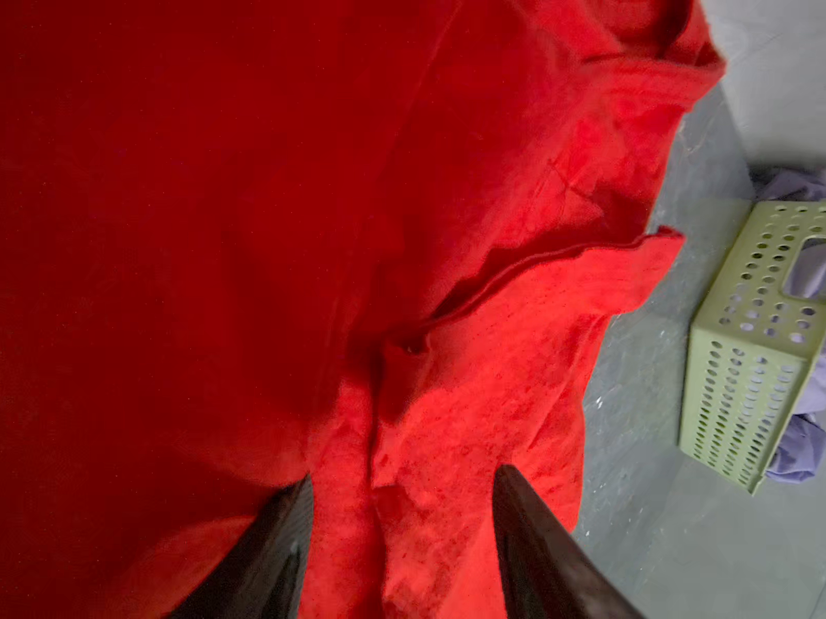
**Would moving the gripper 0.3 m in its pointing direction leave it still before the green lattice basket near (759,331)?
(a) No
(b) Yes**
(a) No

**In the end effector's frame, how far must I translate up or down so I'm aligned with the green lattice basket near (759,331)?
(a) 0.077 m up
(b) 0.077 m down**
(b) 0.077 m down

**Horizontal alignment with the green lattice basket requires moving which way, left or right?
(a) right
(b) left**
(a) right

